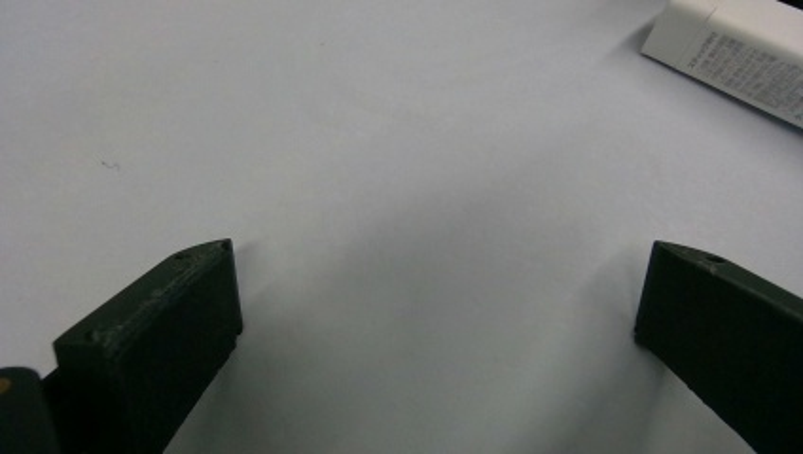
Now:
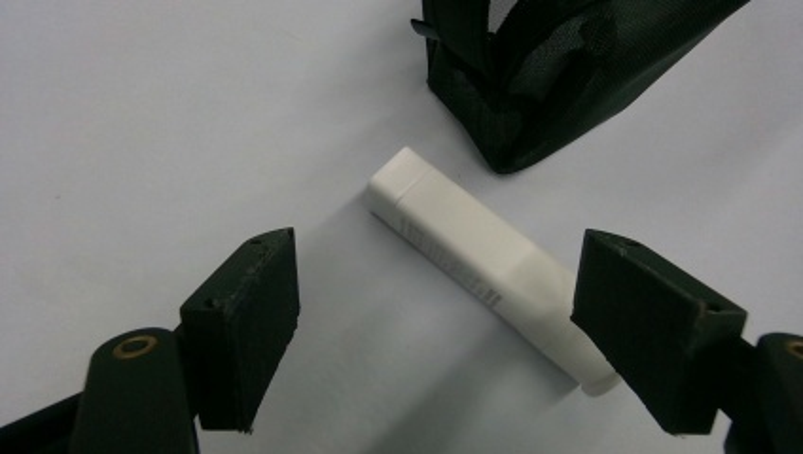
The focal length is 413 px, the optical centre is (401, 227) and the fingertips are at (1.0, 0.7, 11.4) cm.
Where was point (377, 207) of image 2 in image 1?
[666, 40]
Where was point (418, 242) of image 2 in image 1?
[718, 70]
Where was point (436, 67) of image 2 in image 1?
out of view
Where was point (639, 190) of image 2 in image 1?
out of view
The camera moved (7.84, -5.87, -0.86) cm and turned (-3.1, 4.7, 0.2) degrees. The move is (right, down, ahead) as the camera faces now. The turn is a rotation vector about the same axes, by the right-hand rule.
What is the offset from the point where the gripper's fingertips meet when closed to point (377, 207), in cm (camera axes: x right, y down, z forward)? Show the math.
Same point in image 1: (666, 40)
Lens distortion: small
With the camera's turn undone = (666, 40) rotated by (3.1, -4.7, -0.2) degrees = (626, 21)
Disparity in x = 626 - 377 = 249 px
Pixels from centre = 626 - 401 = 225 px
Depth = (focal length · move right - pixels from centre · move ahead) / disparity = (413 · 7.84 - 225 · (-0.86)) / 249 = (3237.92 - (-193.5)) / 249 = 3431.42 / 249 = 13.8 cm
Right of the camera = (x - centre x) · depth / focal length = (377 - 401) · 13.8 / 413 = -0.8 cm
Down from the camera = (y - centre y) · depth / focal length = (207 - 227) · 13.8 / 413 = -0.7 cm
From the fingertips = (right, down, depth) - fingertips = (-0.8, -0.7, 13.8) - (1.0, 0.7, 11.4) = (-1.8, -1.4, 2.4) cm
Would the fingertips close on that exact spot? no
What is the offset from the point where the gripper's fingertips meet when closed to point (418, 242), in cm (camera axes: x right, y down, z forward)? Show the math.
Same point in image 1: (718, 70)
Lens distortion: small
With the camera's turn undone = (718, 70) rotated by (3.1, -4.7, -0.2) degrees = (673, 53)
Disparity in x = 673 - 418 = 255 px
Pixels from centre = 673 - 401 = 272 px
Depth = (focal length · move right - pixels from centre · move ahead) / disparity = (413 · 7.84 - 272 · (-0.86)) / 255 = (3237.92 - (-233.92)) / 255 = 3471.84 / 255 = 13.6 cm
Right of the camera = (x - centre x) · depth / focal length = (418 - 401) · 13.6 / 413 = 0.6 cm
Down from the camera = (y - centre y) · depth / focal length = (242 - 227) · 13.6 / 413 = 0.5 cm
From the fingertips = (right, down, depth) - fingertips = (0.6, 0.5, 13.6) - (1.0, 0.7, 11.4) = (-0.4, -0.2, 2.2) cm
Would the fingertips close on that exact spot? no
